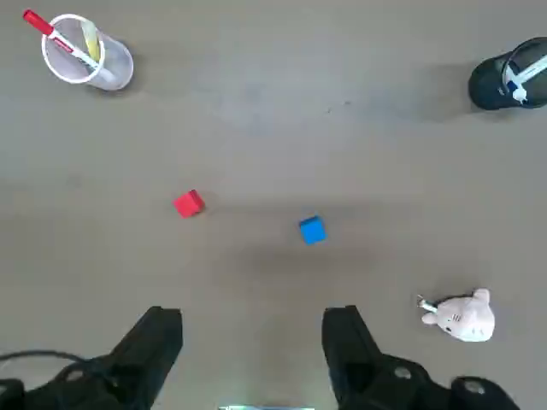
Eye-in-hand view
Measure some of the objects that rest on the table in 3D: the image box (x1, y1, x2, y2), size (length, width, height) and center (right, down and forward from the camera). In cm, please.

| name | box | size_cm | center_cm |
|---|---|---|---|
| white plush toy | [418, 289, 495, 342] | [12.1, 6.9, 6.3] | [33.0, 19.6, 57.9] |
| blue cube | [300, 216, 326, 245] | [4.1, 3.9, 3.4] | [6.8, 4.2, 57.6] |
| red cube | [174, 190, 205, 218] | [4.3, 3.8, 3.3] | [-14.5, -0.2, 57.8] |

